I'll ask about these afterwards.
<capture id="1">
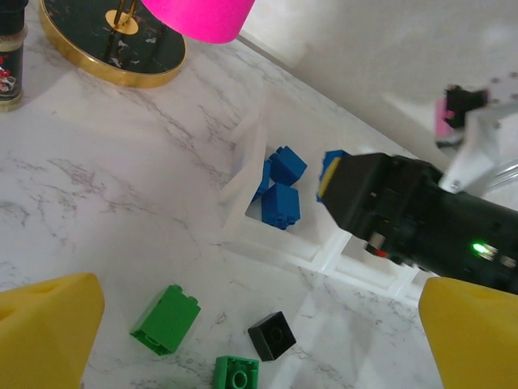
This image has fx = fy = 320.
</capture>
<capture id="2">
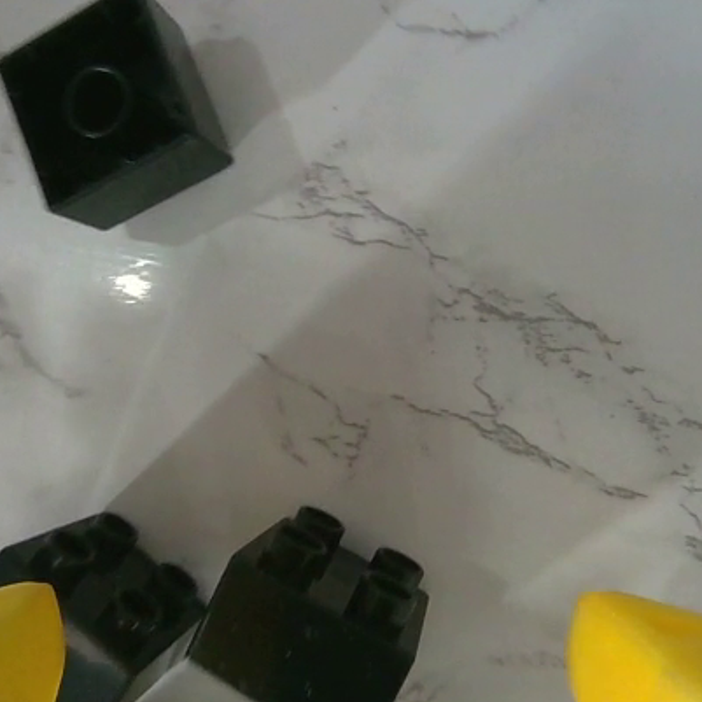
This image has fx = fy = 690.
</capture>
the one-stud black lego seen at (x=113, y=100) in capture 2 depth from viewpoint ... 122 mm
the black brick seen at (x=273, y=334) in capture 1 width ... 37 mm
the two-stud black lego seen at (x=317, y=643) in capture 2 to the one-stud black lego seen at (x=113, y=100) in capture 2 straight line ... 98 mm
